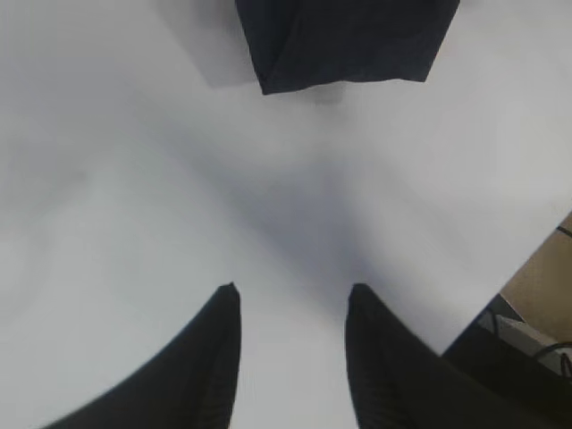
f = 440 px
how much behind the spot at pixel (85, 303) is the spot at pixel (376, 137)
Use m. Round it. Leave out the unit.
0.06

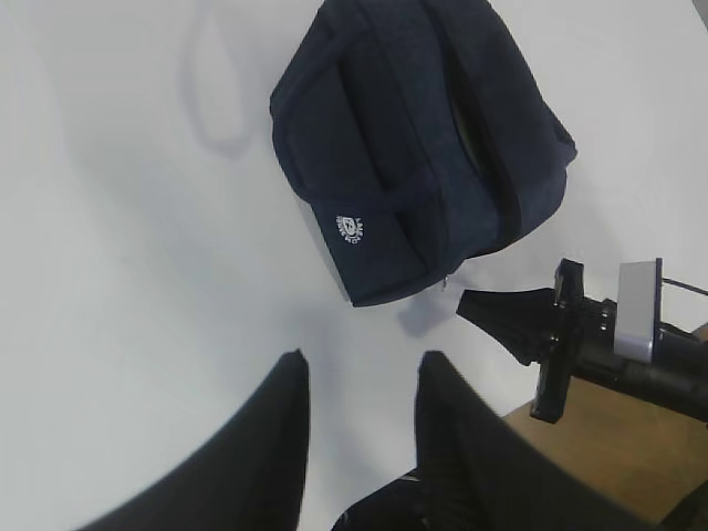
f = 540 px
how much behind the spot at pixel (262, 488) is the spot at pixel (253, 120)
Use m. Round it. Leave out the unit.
0.43

